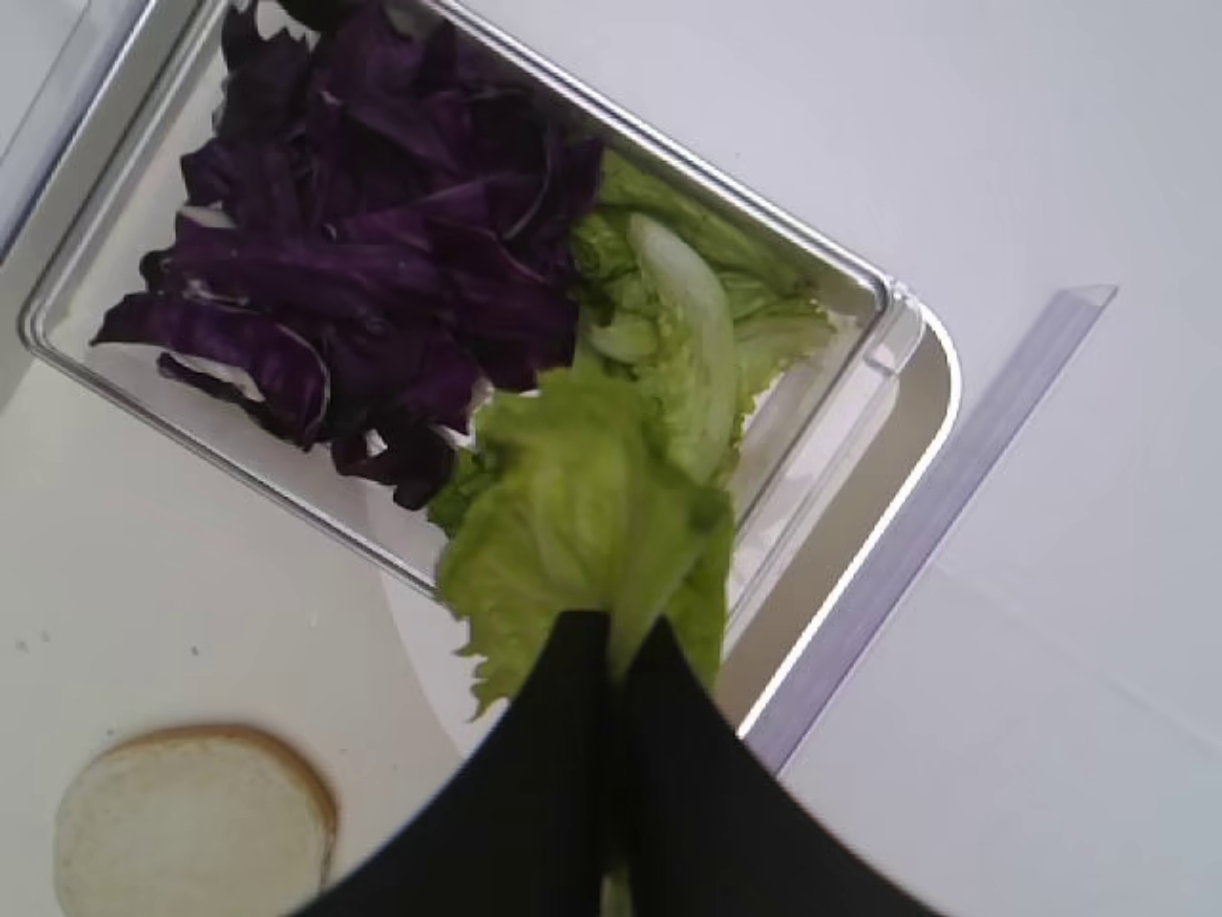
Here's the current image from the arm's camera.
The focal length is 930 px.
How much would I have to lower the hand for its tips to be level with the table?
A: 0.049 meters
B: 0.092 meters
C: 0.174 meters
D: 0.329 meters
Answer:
C
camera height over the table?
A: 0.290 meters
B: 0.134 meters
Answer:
A
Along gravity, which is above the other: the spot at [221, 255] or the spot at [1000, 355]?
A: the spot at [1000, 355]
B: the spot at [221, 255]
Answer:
B
